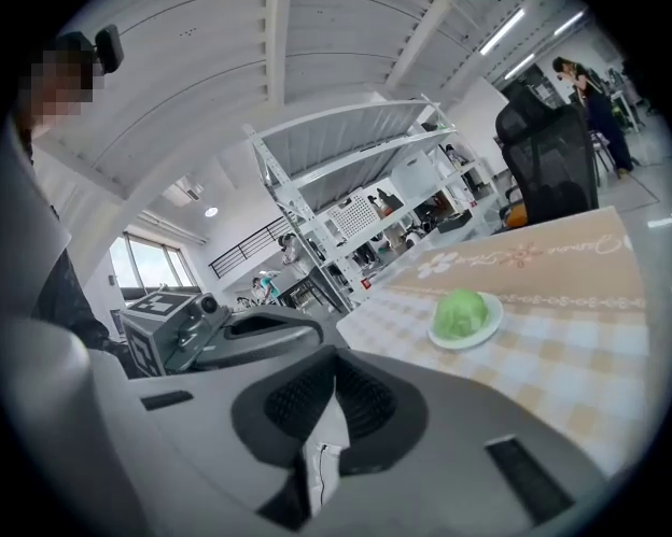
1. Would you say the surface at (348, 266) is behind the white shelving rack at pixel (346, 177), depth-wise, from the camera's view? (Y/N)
N
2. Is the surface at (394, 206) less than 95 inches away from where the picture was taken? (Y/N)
Y
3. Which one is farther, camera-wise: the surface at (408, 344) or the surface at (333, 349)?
The surface at (408, 344)
